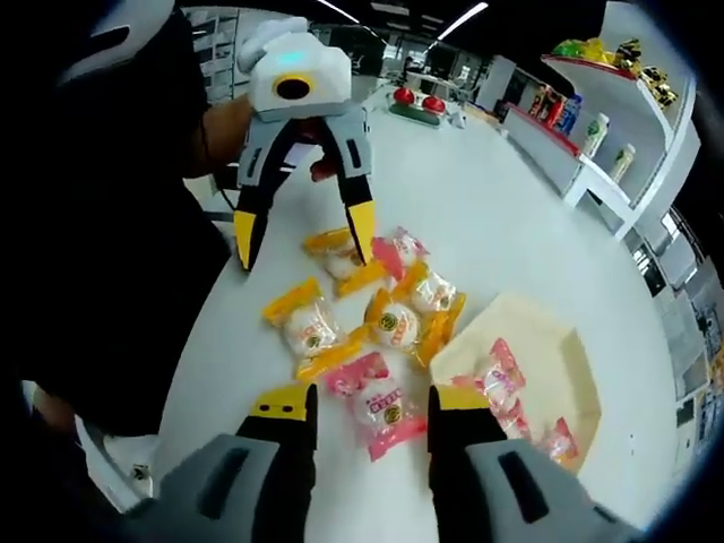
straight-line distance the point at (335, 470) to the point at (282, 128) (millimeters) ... 253
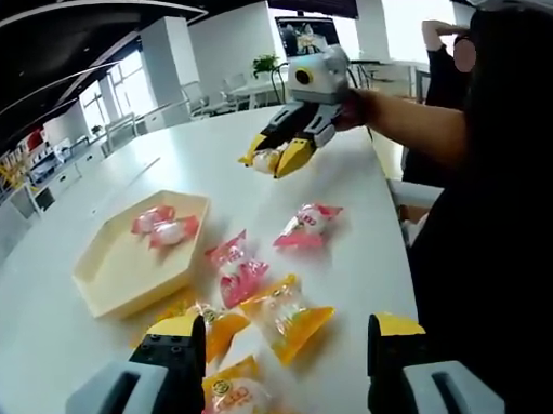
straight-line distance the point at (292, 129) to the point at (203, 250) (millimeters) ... 205
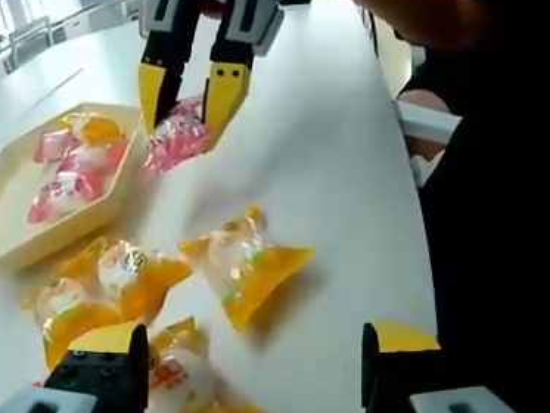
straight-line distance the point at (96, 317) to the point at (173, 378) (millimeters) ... 60
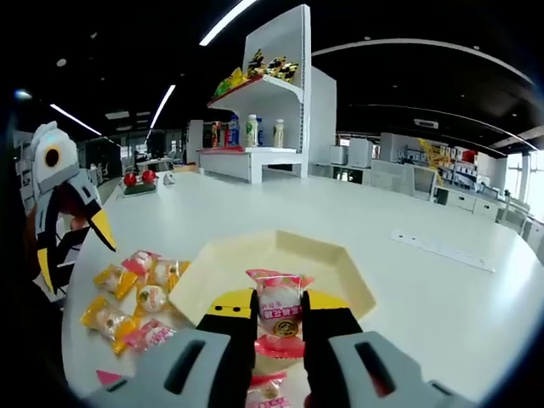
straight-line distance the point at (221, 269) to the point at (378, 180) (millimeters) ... 1796
